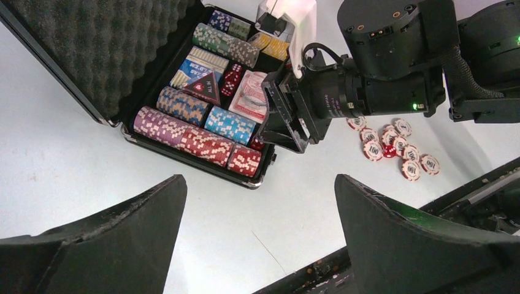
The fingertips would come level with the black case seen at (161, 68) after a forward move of 26.5 centimeters.
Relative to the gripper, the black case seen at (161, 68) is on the left.
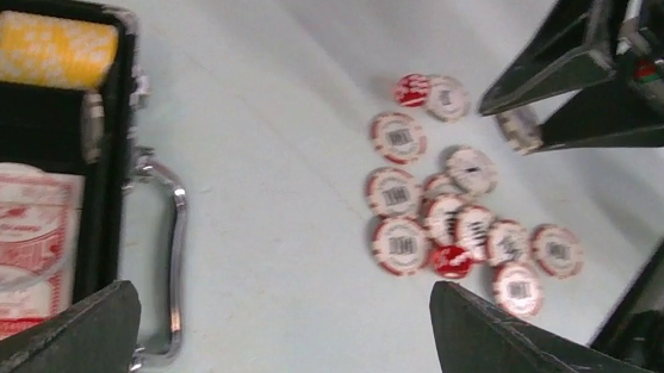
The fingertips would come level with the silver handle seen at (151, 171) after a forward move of 12.4 centimeters.
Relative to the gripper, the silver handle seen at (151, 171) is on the left.
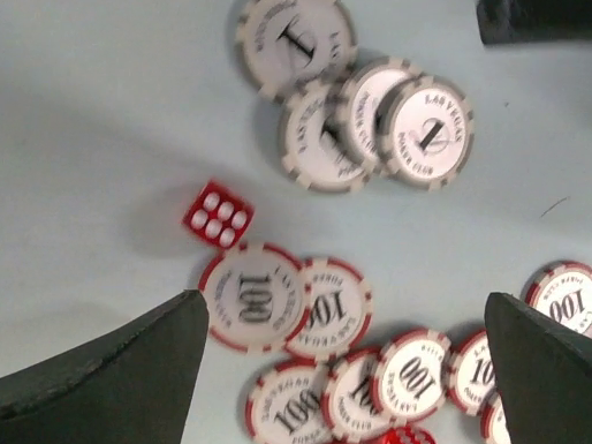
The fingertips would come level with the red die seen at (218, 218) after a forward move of 2.3 centimeters.
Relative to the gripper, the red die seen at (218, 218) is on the left.
